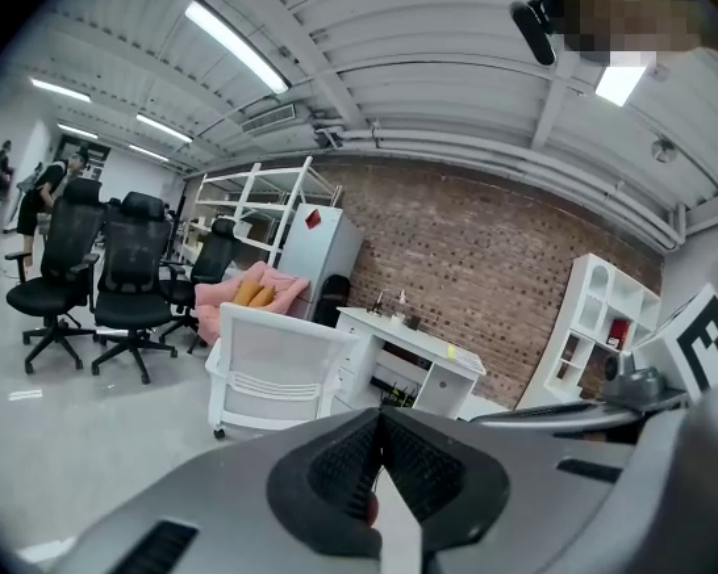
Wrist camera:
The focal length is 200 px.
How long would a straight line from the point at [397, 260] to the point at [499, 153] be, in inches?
58.1 inches
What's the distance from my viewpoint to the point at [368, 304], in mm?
2138 millimetres
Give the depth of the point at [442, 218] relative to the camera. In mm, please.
1882 millimetres
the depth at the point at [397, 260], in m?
2.044 metres
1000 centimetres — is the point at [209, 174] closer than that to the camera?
yes
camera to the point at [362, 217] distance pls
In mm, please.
2289 millimetres
